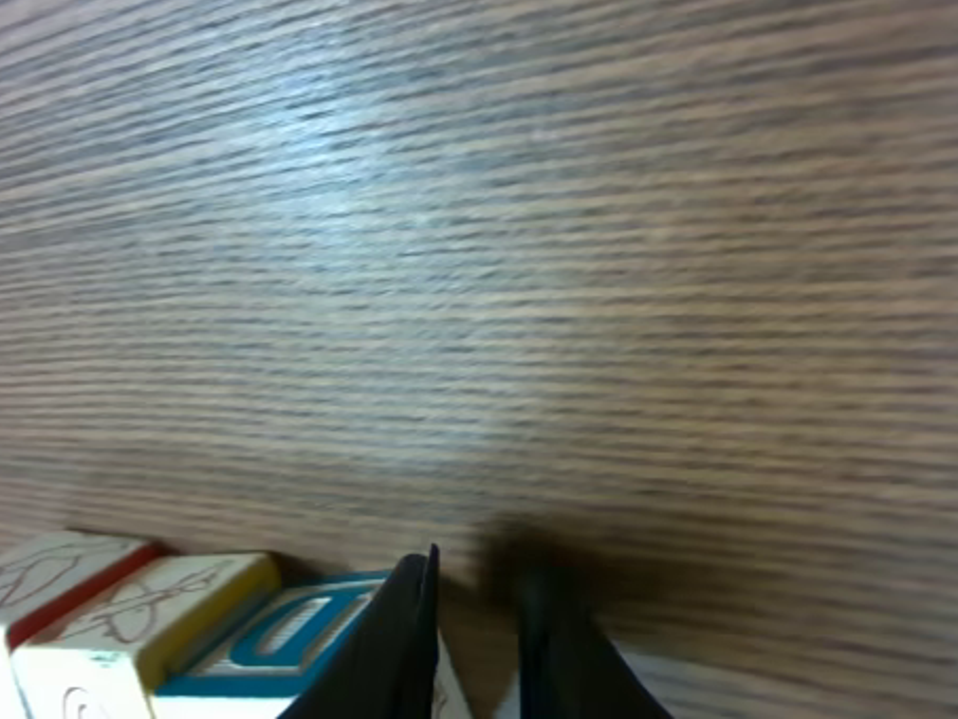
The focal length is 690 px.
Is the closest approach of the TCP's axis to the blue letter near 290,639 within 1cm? no
